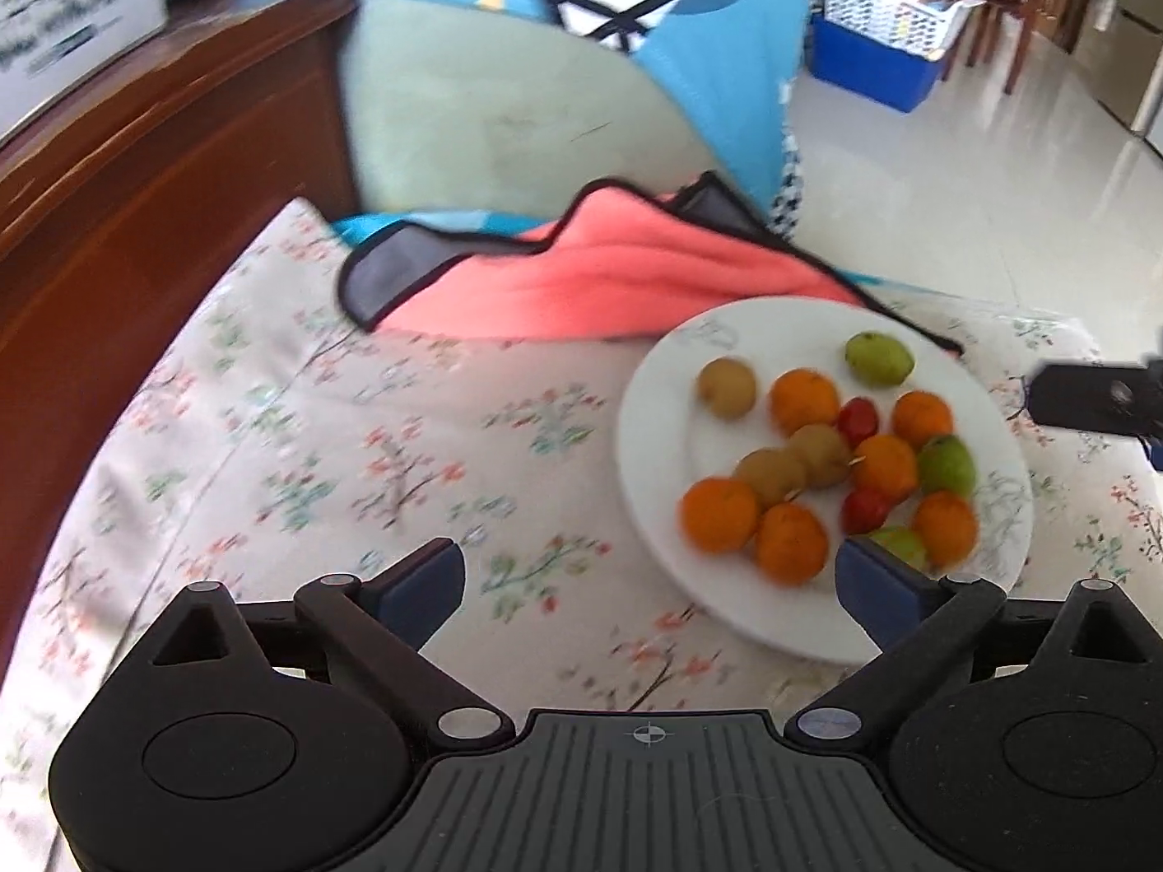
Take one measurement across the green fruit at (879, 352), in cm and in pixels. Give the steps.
Physical size ≈ 2.7 cm
Opposite edges: (879, 333), (879, 386)
Size in pixels = 386 − 333 = 53 px
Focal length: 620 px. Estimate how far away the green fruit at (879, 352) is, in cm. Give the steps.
Depth = focal length × physical size ÷ size in pixels = 620 × 2.7 ÷ 53 = 31.6 cm
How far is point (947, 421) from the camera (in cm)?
27.1
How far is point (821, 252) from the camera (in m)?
0.976
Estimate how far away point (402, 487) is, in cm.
25.5
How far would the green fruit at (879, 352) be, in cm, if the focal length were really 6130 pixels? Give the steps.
Depth = focal length × physical size ÷ size in pixels = 6130 × 2.7 ÷ 53 = 312.3 cm
